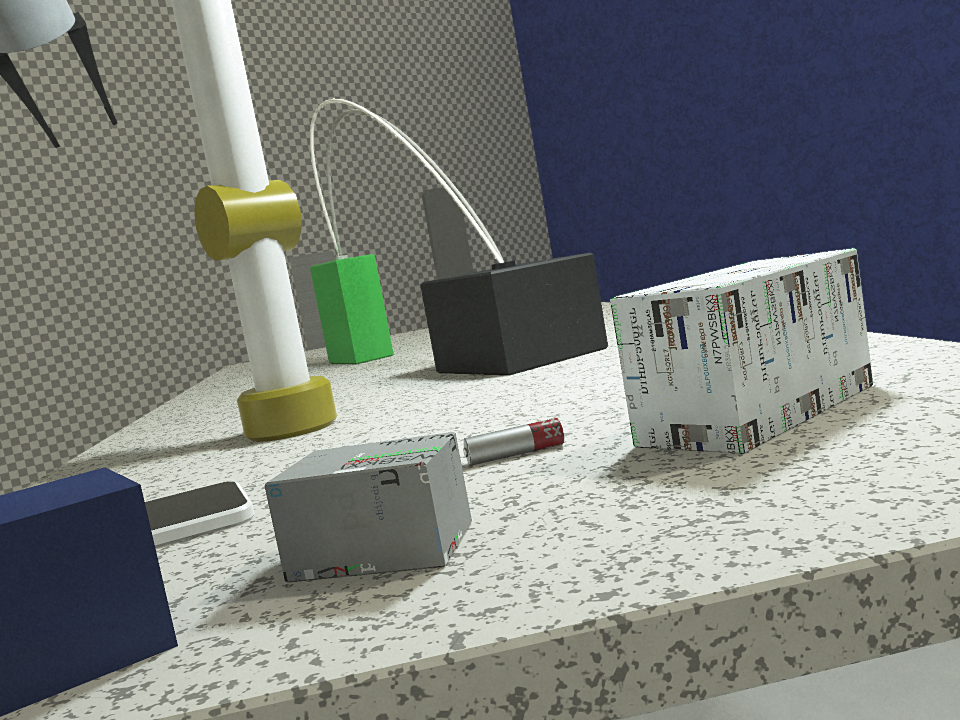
**Question:** Work out how far the box @ (742, 351) is from the camera's viewpoint.
a) 10.0 cm
b) 36.5 cm
c) 69.7 cm
d) 19.1 cm
**Answer:** b

**Question:** In this picture, how far from the camera is the battery @ (513, 441)?
a) 84.8 cm
b) 42.9 cm
**Answer:** b

**Question:** Estimate depth: pixel (302, 521).
a) 30.1 cm
b) 56.4 cm
**Answer:** a

**Question:** Pixel (620, 323) and pixel (258, 422): which one is nearer to the camera?
a) pixel (258, 422)
b) pixel (620, 323)
**Answer:** b

**Question:** depth from camera for pixel (346, 327)
a) 52.9 cm
b) 104.9 cm
c) 208.4 cm
**Answer:** b

**Question:** What is the depth value of pixel (928, 538)?
a) 41.8 cm
b) 24.6 cm
**Answer:** b

**Question:** Which is further off, pixel (346, 132) or pixel (854, 297)?
a) pixel (346, 132)
b) pixel (854, 297)
**Answer:** a

**Question:** What is the direct line distance between the box @ (742, 351) and the battery @ (513, 441)?
a) 12.3 cm
b) 24.5 cm
**Answer:** a

